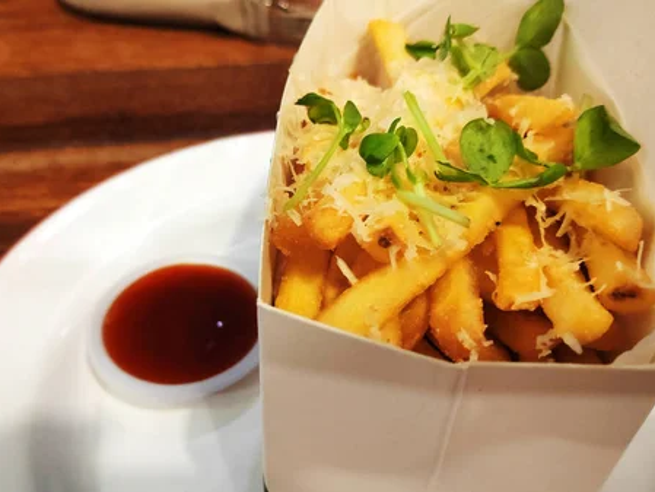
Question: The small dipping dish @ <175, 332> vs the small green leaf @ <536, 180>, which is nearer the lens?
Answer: The small green leaf sits closer.

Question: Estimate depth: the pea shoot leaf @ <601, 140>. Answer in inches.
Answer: It's roughly 9.9 inches from the lens.

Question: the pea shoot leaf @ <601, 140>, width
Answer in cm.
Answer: That'd be about 1.5 centimetres.

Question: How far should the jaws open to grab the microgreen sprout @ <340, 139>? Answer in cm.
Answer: About 1.7 centimetres.

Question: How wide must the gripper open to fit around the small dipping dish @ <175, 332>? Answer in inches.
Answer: 2.6 inches, roughly.

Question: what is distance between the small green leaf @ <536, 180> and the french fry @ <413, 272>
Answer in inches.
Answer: approx 1.6 inches

